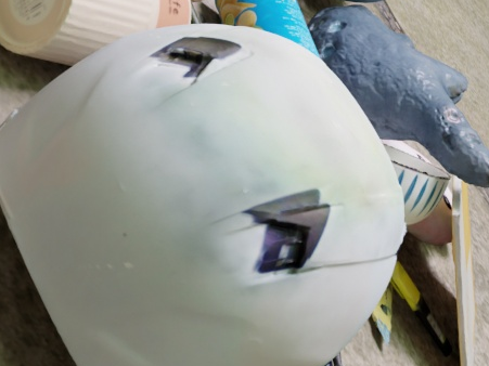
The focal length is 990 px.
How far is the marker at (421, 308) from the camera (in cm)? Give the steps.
Opposite edges: (394, 271), (450, 354)
Real size across the view ≈ 8.8 cm
Apparent size = √((450 − 394)² + (354 − 271)²) = 100 px
Depth = focal length × real size / apparent size = 990 × 8.8 / 100 = 87.1 cm
